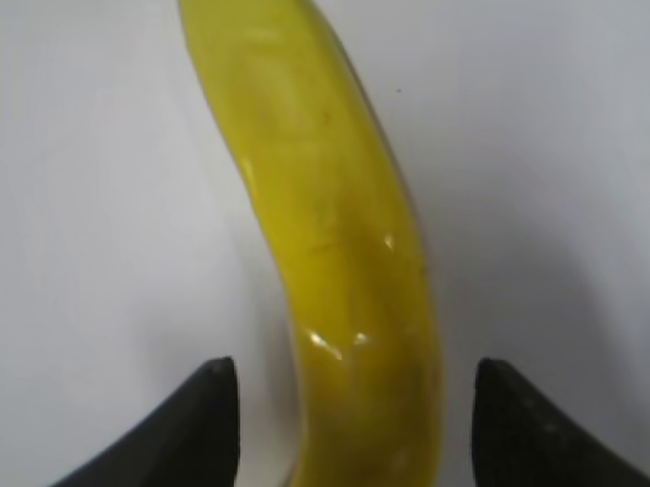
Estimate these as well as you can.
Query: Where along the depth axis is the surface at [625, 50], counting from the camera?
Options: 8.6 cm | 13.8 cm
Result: 13.8 cm
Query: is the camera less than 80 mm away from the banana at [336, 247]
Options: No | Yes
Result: No
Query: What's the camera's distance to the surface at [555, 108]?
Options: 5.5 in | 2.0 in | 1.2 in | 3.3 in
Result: 5.5 in
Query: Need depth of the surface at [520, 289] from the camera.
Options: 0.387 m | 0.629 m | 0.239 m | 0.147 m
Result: 0.147 m
